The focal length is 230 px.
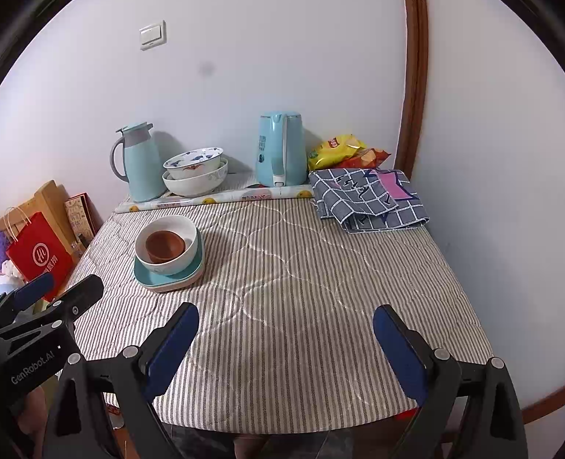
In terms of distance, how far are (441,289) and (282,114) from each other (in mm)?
504

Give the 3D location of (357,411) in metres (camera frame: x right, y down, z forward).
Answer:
(0.094, 0.229, 0.204)

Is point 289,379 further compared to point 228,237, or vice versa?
point 228,237

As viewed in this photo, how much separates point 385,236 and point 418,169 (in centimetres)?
37.8

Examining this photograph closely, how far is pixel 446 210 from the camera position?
527mm

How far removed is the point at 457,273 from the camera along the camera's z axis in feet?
1.569

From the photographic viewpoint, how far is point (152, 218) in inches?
21.32

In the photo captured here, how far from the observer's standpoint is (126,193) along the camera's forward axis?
723mm

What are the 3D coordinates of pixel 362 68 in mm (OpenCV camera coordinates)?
(242, -506, 537)

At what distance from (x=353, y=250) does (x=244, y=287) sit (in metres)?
0.222

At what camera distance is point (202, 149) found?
2.171ft

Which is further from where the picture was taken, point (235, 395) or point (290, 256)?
point (290, 256)

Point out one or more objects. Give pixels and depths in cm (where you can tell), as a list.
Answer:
- small brown bowl [165, 245]: 37.1 cm
- blue-patterned bowl [194, 162]
- teal plate [150, 278]: 36.6 cm
- large white bowl [194, 182]: 53.5 cm

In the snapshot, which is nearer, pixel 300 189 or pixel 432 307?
pixel 432 307

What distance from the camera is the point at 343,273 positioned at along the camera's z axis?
0.386 metres

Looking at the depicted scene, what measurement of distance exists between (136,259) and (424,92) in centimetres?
89.3

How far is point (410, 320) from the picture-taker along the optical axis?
300mm

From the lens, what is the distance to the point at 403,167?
2.336 ft
